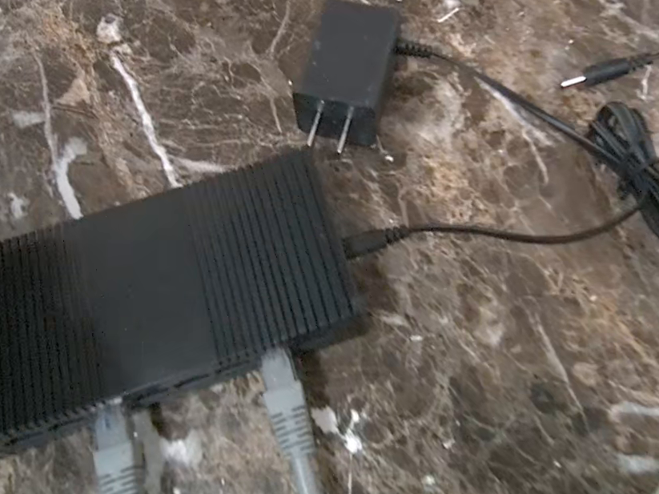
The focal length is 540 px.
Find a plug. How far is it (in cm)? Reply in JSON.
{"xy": [351, 64], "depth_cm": 21.8}
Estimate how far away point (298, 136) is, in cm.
23.8
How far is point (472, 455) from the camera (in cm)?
18.9
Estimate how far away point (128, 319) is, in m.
0.184
